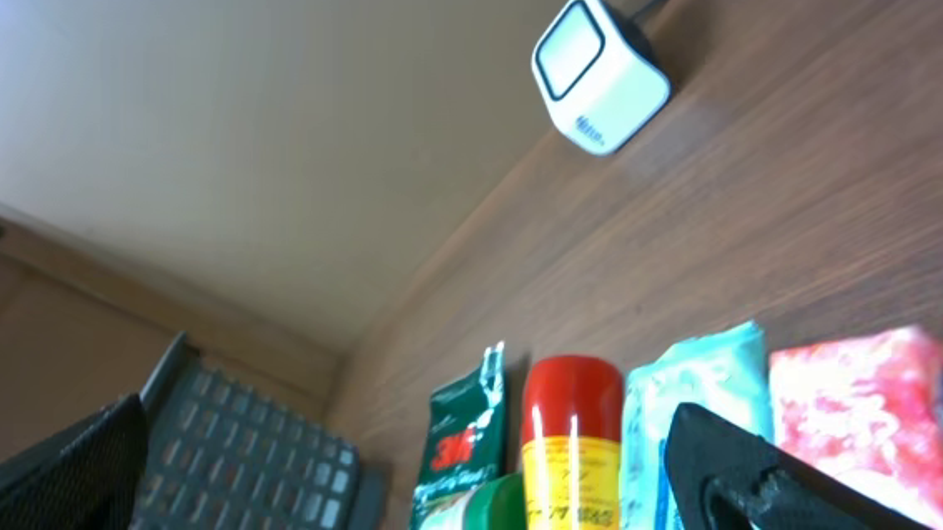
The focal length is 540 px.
Q1. The red packet at (857, 402) should sit in the middle of the final image. Trimming is not allowed, only adding canvas: which side, right or left?
[A] right
[B] left
A1. [A]

Q2. Is the statement 'the white barcode scanner at (602, 82) is to the right of the gripper, as the camera sees it' true or false?
[A] true
[B] false
A2. [A]

Q3. If pixel rows were numbered from the bottom of the photo upward, which of the red packet at (857, 402) or the white barcode scanner at (602, 82) would sit on a higher-numbered row?
[A] the red packet
[B] the white barcode scanner
A3. [B]

Q4. In a vertically flipped version of this photo, is the red packet at (857, 402) on the left or right?
[A] right
[B] left
A4. [A]

